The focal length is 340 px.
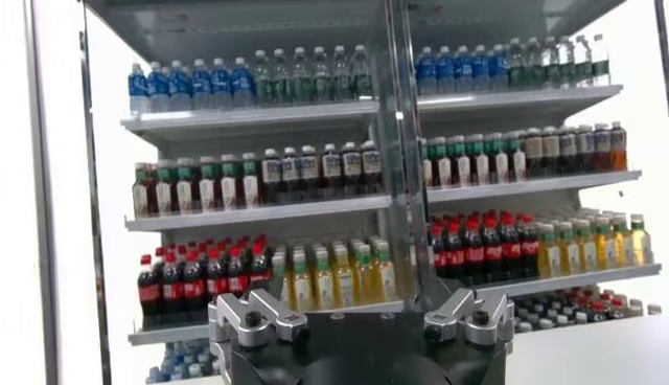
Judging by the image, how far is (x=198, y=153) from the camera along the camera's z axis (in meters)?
1.487

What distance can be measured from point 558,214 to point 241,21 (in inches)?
58.39

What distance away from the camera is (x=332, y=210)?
117.0 centimetres

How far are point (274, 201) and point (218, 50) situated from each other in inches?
27.62

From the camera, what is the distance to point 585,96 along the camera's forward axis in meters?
1.344

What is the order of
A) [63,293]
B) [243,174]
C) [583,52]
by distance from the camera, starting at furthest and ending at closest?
[63,293] → [583,52] → [243,174]

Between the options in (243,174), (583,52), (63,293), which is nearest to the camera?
(243,174)

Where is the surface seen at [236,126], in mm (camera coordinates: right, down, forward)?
(-357, -245, 1210)

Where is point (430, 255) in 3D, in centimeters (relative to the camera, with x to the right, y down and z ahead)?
(28.8, 18.7, 106.9)

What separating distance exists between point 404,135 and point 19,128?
71.65 inches

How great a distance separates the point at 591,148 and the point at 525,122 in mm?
356

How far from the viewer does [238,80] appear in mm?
1208

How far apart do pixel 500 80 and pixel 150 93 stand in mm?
1307

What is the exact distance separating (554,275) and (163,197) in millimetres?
1399

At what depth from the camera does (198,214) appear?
1108mm

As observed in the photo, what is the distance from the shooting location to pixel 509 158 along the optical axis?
4.243 feet

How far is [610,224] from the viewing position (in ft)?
4.210

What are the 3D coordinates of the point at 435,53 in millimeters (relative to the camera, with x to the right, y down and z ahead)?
(385, -558, 1349)

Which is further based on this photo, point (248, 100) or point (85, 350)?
point (85, 350)

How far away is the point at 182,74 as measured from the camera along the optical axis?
1.196 meters

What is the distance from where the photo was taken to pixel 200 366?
1.112m

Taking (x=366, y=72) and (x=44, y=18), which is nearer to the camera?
(x=366, y=72)
